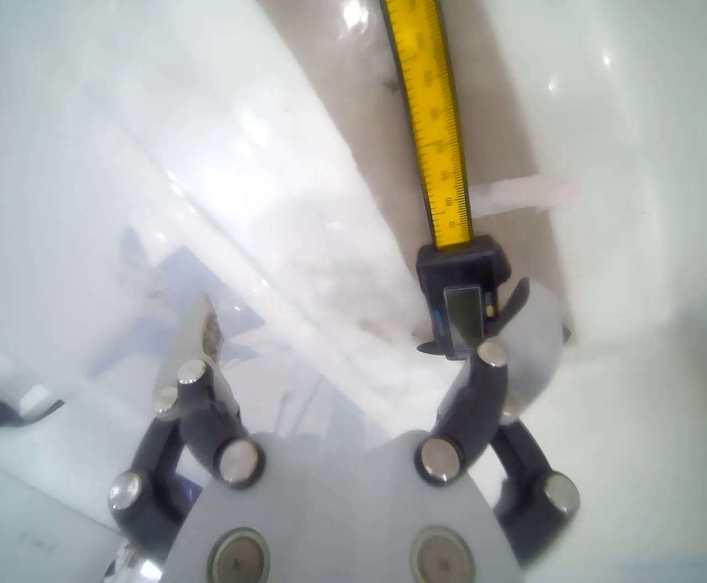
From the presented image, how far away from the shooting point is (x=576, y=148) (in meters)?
0.085

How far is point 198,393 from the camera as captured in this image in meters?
0.072

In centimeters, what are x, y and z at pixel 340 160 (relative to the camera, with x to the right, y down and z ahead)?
(-0.3, -4.9, 10.8)

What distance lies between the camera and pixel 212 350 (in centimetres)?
9.6

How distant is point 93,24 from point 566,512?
0.230 m

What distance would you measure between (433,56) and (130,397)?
47.8cm

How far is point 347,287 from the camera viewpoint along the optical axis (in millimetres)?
148

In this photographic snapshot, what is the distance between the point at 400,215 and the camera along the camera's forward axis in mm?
114

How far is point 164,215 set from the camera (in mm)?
152

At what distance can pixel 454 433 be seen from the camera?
6.2 centimetres

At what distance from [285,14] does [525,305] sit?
0.126m

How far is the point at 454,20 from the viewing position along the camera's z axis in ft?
0.237

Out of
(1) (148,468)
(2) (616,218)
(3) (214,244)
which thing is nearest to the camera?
(1) (148,468)

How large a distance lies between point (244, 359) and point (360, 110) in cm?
21.0

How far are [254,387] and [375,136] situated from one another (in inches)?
9.74

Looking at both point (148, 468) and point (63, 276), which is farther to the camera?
point (63, 276)

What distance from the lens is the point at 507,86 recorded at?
80 millimetres

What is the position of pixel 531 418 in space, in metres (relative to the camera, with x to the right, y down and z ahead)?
(0.129, 0.096, 0.180)

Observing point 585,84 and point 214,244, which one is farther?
point 214,244

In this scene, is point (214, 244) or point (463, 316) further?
point (214, 244)

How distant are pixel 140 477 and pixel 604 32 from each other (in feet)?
0.568

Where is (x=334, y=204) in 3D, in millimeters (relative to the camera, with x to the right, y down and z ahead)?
(-6, -35, 120)

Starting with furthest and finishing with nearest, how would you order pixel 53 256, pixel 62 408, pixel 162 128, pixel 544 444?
pixel 62 408 → pixel 53 256 → pixel 544 444 → pixel 162 128
